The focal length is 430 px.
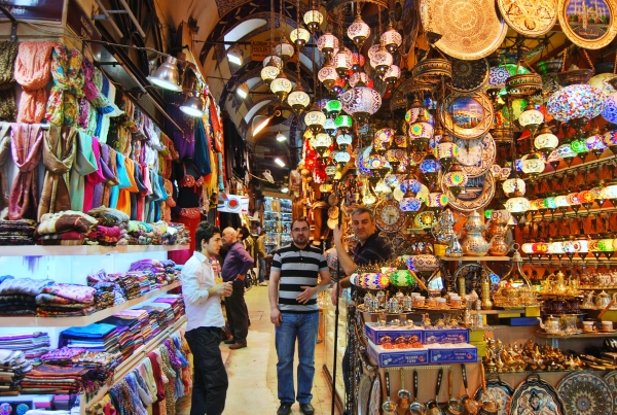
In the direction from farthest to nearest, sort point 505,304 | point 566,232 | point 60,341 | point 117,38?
1. point 566,232
2. point 117,38
3. point 505,304
4. point 60,341

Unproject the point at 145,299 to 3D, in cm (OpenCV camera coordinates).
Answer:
(-118, 66, 310)

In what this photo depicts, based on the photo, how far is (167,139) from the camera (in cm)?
477

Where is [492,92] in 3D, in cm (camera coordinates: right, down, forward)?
(182, -114, 423)

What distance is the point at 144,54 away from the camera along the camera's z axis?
4.36 meters

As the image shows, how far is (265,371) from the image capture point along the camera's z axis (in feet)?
15.4

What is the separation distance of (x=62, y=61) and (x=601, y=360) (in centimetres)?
406

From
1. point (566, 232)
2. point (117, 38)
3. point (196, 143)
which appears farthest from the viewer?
point (566, 232)

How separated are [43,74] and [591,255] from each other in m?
6.69

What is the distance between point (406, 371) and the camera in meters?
2.38

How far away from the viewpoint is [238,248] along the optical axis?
17.8 ft

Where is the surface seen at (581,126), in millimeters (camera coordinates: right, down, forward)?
(1962, -584, 3068)

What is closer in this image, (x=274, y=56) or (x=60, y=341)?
(x=60, y=341)

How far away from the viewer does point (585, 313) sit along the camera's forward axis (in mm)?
3285

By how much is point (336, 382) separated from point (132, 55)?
3613 millimetres

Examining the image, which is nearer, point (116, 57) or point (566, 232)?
point (116, 57)

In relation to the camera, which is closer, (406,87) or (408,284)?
(408,284)

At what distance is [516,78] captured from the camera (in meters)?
3.44

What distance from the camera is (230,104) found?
10.9 meters

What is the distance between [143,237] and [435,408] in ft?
7.53

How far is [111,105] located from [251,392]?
2.79m

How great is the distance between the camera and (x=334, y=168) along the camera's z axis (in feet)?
21.1

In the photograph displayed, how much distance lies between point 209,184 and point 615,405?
16.1 ft
